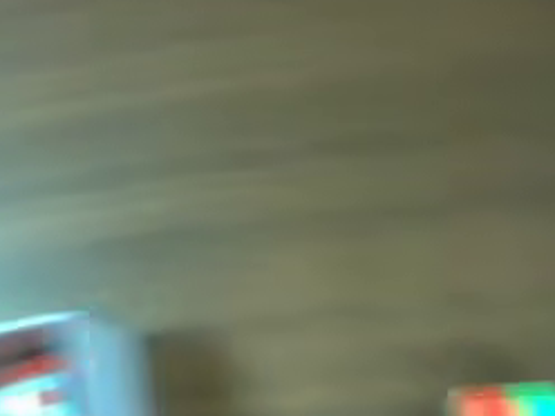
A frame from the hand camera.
How far from the camera would you say pixel (83, 298) is? I need it in inches. -> Roughly 17.7 in.
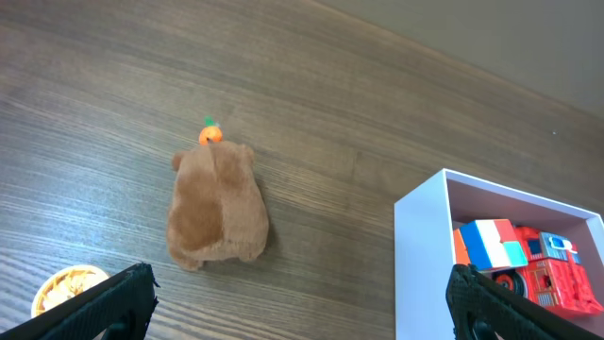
How far from the camera would you say pixel (432, 148) is? I need it in inches. -> Roughly 16.8 in.
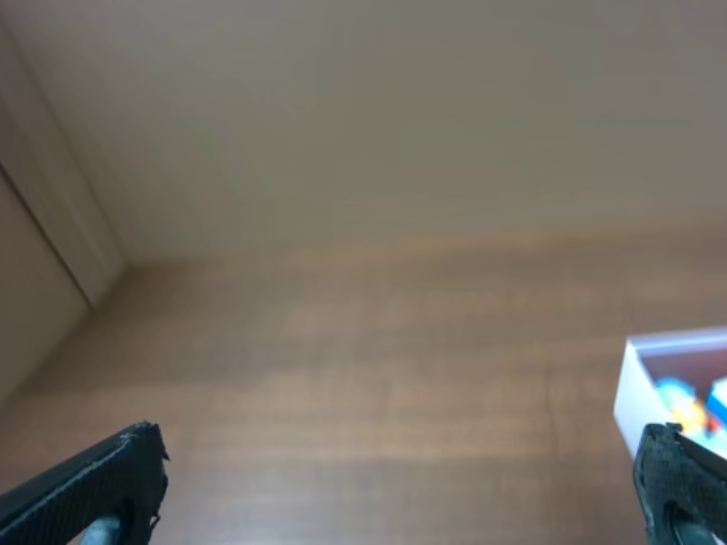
How far from the camera would you say pixel (508, 460) is? I need it in inches. -> Roughly 16.7 in.
